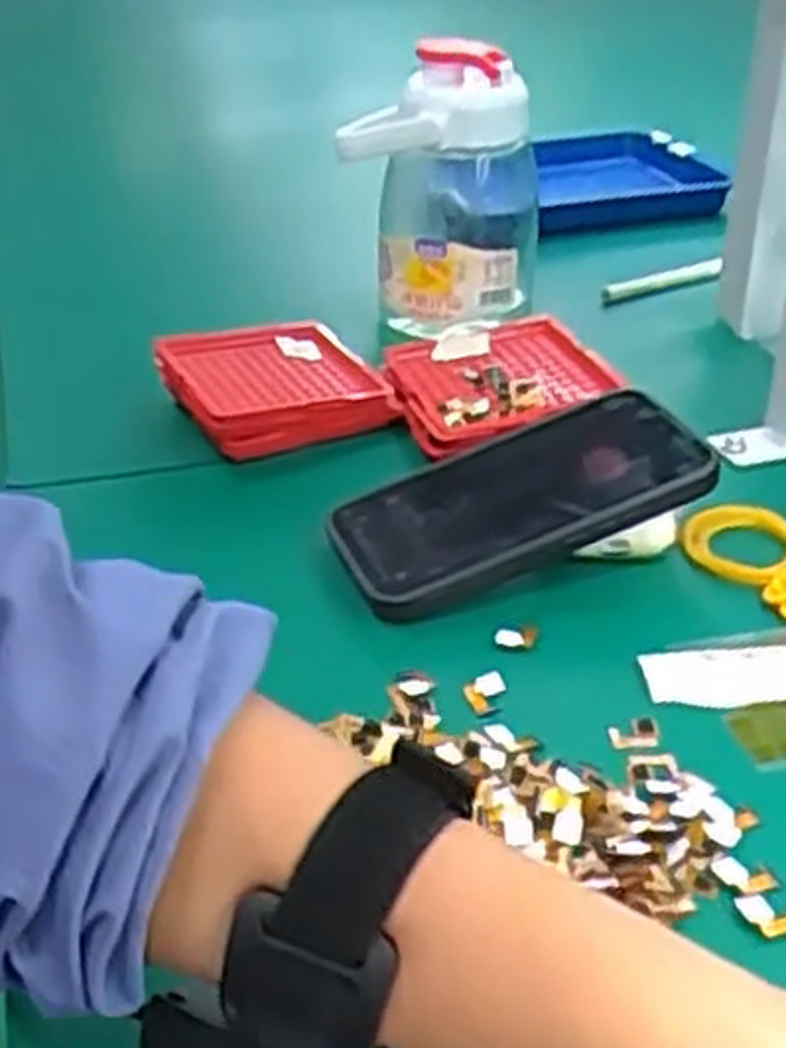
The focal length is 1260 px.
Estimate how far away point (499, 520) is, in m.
0.539
